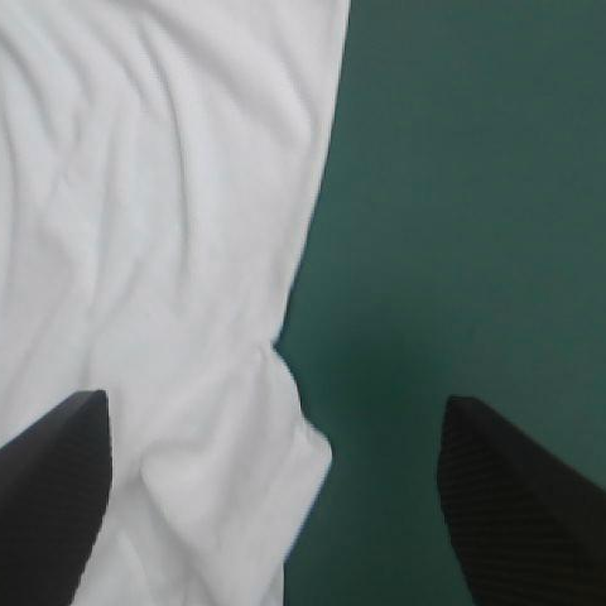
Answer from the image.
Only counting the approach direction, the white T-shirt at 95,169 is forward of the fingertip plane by 26.8 cm.
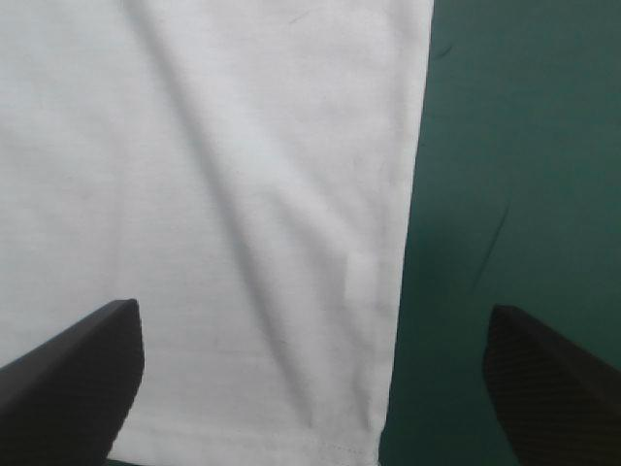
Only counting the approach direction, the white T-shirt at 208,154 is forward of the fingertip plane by 10.2 cm.
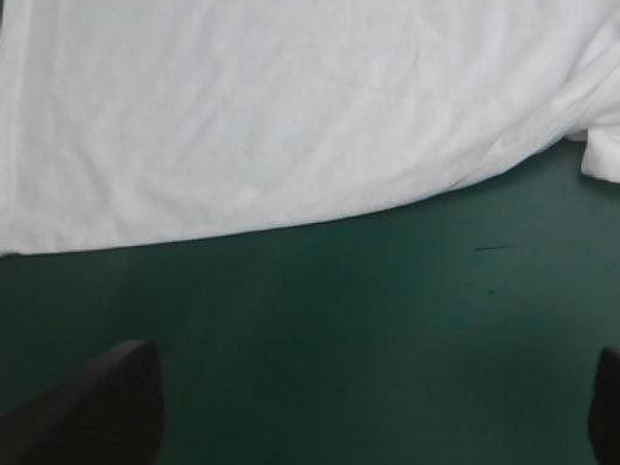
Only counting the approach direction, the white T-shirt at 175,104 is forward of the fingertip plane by 31.3 cm.
